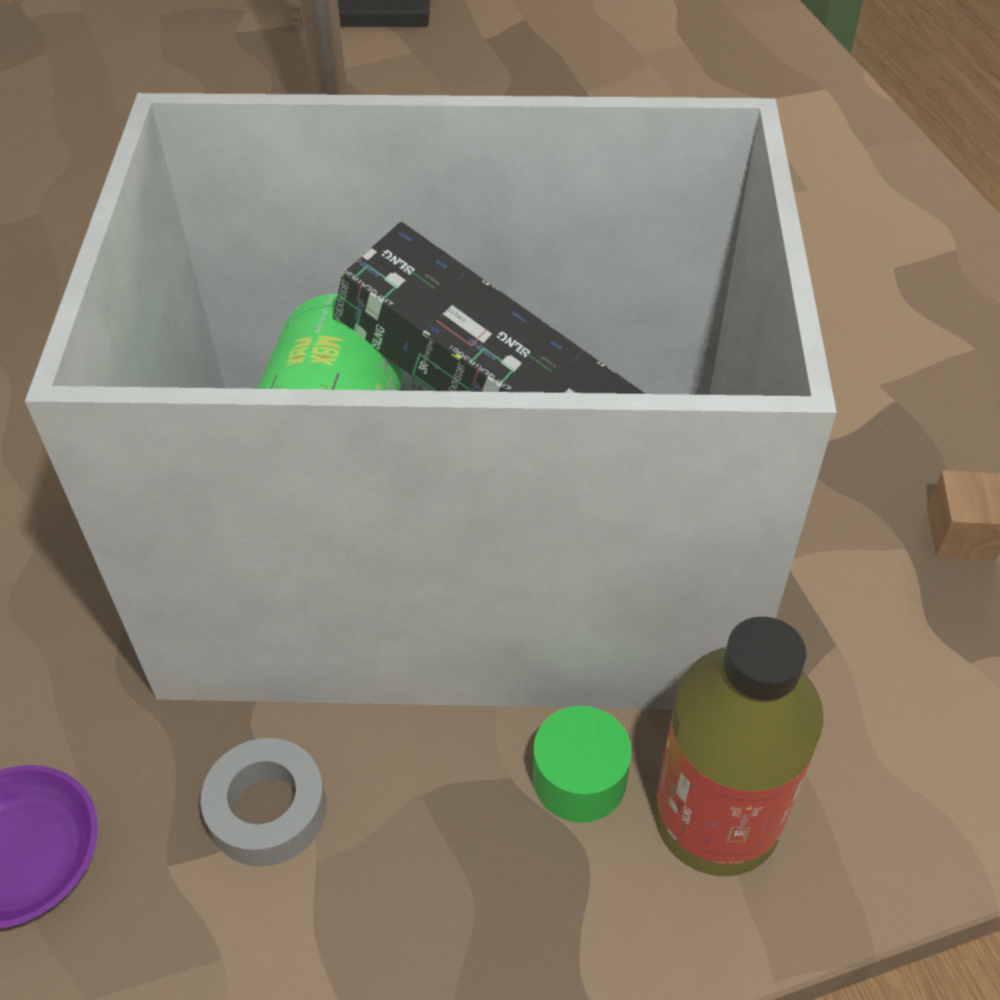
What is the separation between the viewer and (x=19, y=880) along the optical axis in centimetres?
57.1

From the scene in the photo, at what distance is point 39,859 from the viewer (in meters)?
0.577

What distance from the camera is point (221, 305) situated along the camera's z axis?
2.237 feet

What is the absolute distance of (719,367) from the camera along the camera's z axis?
68.9cm

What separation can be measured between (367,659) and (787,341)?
0.810 feet

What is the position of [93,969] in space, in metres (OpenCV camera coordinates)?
(-0.179, 0.207, 0.549)

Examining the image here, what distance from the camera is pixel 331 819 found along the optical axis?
1.945 ft

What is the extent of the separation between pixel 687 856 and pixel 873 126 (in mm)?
610

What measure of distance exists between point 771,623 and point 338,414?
185 mm

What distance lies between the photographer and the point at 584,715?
592mm

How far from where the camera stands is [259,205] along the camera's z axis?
0.628 meters

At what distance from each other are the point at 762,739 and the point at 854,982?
0.524ft

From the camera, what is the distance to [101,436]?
0.478 meters

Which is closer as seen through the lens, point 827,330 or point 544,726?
point 544,726

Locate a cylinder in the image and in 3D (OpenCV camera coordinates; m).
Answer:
(581, 763), at (0.038, 0.122, 0.576)

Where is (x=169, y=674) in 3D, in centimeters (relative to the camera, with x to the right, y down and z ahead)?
(-16.3, 8.6, 61.5)

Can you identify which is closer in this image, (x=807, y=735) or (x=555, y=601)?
(x=807, y=735)

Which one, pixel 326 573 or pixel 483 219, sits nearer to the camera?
pixel 326 573
